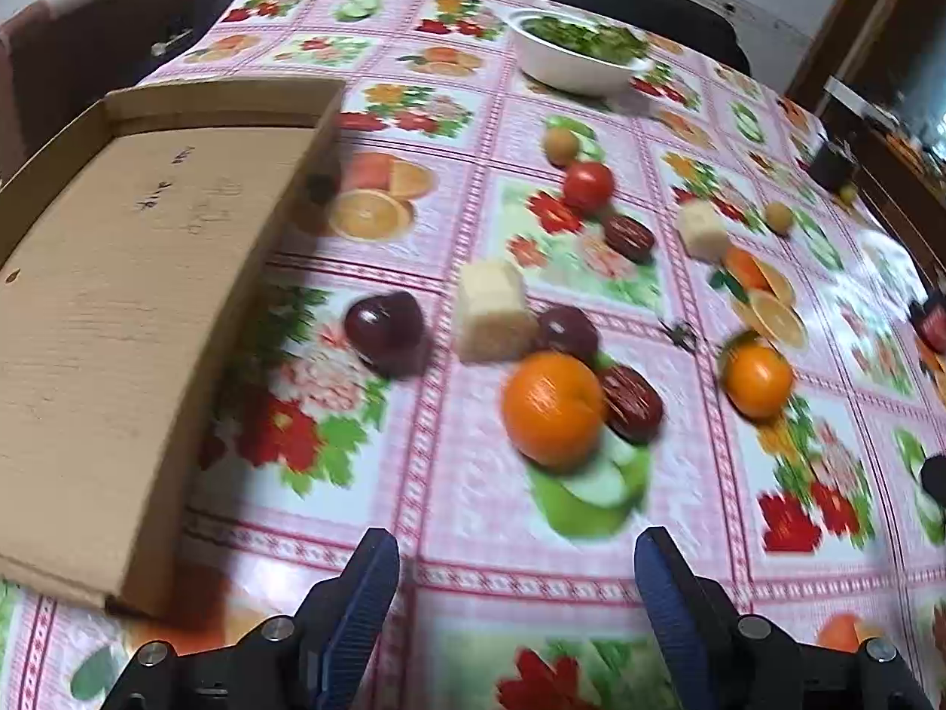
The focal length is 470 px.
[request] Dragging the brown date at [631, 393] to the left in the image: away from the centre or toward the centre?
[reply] toward the centre
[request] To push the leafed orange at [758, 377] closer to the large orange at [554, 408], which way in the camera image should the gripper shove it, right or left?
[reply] left
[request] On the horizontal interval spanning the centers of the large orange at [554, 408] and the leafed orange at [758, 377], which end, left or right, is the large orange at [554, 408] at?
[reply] left
